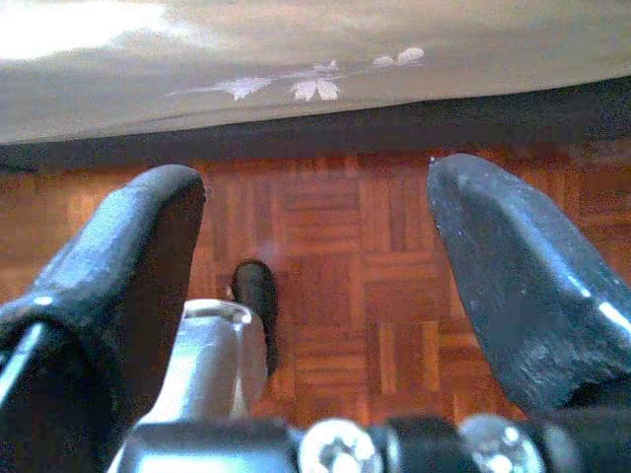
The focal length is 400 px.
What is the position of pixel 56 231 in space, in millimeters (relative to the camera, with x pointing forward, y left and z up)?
(650, 424, 1)

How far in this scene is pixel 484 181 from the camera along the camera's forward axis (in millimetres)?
76

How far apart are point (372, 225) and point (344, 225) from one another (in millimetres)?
46

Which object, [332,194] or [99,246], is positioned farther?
[332,194]

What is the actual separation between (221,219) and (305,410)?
358 mm

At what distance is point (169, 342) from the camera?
2.98 inches

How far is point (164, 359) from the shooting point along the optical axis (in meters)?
0.074

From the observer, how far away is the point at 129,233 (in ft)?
0.208

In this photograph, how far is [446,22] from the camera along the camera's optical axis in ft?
0.882

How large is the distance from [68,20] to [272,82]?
15.1 centimetres

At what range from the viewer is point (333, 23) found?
0.264 meters

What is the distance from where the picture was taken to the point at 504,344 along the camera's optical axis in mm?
70

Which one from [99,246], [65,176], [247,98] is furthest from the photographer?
[65,176]

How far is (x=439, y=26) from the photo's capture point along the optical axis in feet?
0.896

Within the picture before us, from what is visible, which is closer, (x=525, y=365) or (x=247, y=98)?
(x=525, y=365)

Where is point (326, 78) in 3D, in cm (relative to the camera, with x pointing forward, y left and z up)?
(34.7, -1.0, 13.3)

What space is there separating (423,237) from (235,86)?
0.431 meters

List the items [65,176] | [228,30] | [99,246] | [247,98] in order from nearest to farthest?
[99,246], [228,30], [247,98], [65,176]

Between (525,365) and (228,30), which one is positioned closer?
(525,365)

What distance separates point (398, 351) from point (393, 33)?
0.536 metres

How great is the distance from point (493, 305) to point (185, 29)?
0.267 m

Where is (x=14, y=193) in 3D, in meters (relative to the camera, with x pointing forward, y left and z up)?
(0.646, 0.489, 0.062)

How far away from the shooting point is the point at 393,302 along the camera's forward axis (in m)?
0.677
